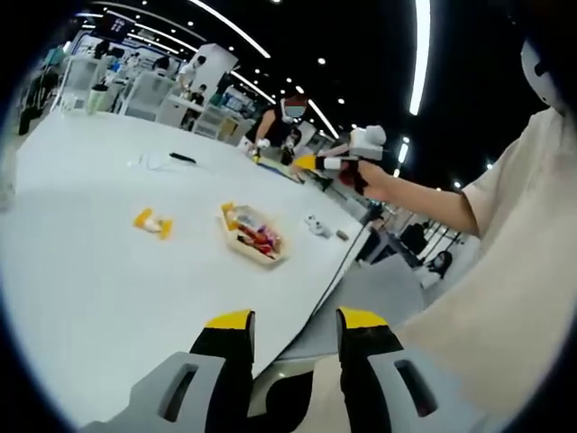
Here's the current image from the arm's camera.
Prompt: For the log: distance between the spot at 250,152 and the spot at 341,297? (in cm) Leave out the unit.
Response: 143.3

Prompt: How far away does the spot at 351,179 sit from the point where this was shot? (in cm) Leave out the unit.
Response: 39.4

Prompt: Compare the depth of the spot at 252,197 and the spot at 250,152; which is closer to the camera?
Response: spot at 252,197

